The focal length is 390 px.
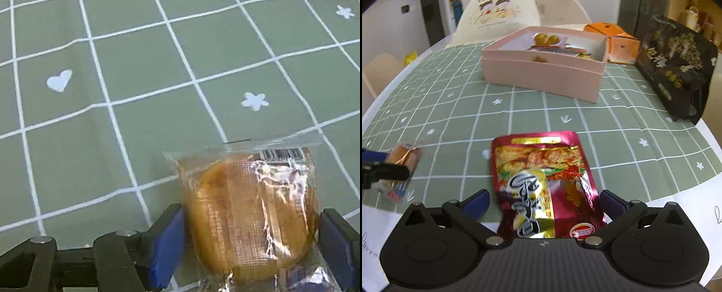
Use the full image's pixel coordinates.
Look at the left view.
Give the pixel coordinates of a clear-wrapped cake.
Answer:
(249, 222)

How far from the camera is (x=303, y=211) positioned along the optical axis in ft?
0.457

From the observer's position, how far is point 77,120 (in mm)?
191

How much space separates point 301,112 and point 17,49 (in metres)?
0.168

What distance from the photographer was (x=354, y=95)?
20.4 cm

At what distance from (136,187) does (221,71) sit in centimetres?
8.1

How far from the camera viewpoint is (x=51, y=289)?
79mm

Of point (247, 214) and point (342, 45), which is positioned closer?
point (247, 214)

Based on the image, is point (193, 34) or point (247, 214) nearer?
point (247, 214)

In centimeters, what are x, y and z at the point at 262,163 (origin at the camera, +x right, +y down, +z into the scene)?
(3.2, 0.7, 14.8)

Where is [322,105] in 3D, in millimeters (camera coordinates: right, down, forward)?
(77, -22, 200)

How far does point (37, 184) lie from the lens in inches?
6.82

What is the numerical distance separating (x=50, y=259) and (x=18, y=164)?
0.103m

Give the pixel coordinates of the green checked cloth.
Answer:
(40, 29)

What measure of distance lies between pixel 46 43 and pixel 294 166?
158 millimetres

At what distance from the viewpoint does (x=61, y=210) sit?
0.168 m

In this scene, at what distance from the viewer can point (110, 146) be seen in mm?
185

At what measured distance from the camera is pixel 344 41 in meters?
0.226
